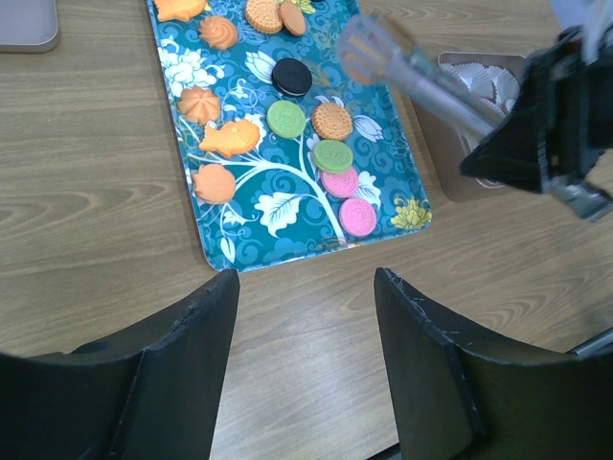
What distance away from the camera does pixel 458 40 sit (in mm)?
579

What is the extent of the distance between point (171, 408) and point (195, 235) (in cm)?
28.2

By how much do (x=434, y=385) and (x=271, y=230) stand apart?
0.30 meters

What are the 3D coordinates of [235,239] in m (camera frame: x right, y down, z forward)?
(-0.072, 0.006, 0.359)

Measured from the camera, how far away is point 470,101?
1.029 ft

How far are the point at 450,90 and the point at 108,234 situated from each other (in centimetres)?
31.8

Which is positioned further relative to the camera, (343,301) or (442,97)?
(343,301)

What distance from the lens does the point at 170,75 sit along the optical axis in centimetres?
37.9

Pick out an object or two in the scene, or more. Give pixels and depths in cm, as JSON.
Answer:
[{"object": "teal floral tray", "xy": [251, 222], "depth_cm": 36.9}]

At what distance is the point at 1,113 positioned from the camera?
0.32m

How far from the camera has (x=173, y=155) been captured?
1.186ft

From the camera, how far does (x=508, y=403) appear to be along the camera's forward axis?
0.174ft

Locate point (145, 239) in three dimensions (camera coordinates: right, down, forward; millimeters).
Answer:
(-147, 6, 332)

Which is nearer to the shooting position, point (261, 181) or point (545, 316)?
point (261, 181)

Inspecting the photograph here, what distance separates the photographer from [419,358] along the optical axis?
0.09 meters

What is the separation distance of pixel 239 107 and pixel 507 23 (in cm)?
53.7

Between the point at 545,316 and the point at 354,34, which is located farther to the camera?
the point at 545,316

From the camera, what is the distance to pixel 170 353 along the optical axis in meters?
0.08
